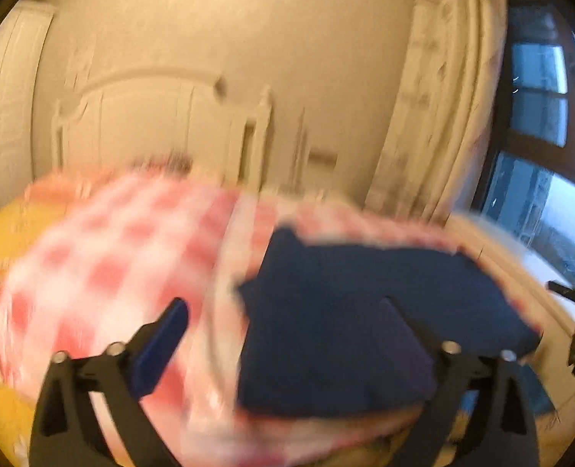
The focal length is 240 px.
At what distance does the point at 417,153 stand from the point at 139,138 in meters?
1.552

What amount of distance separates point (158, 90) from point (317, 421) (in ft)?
4.914

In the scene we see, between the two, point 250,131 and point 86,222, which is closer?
point 86,222

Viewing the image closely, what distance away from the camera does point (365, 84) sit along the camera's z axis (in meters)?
1.163

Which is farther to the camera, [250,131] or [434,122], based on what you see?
[250,131]

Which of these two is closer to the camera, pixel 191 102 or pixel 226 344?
pixel 226 344

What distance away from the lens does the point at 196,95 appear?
1.061m

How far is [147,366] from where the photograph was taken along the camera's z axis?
0.065 m

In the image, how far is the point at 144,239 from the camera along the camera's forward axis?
0.330 m

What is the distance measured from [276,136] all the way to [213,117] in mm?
376

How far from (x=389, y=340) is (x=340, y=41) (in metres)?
1.526

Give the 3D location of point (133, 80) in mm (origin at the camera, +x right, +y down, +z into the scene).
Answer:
(-892, -894, 935)

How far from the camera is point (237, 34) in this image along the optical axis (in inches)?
37.63

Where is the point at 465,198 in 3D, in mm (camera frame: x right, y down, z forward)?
(1001, -196, 1032)

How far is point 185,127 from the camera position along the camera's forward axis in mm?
1139

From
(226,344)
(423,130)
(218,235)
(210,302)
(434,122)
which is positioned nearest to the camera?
(226,344)

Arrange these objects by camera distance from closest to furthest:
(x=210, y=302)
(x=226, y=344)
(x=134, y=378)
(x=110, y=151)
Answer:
(x=134, y=378) < (x=226, y=344) < (x=210, y=302) < (x=110, y=151)

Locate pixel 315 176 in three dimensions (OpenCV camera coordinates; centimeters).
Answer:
(17.1, -34.9, 141.0)

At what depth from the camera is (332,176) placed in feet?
4.669

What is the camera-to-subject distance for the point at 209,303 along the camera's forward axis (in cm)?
30.7

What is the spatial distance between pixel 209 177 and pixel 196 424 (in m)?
1.112

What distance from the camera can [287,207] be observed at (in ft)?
2.262

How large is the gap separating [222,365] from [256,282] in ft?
0.380
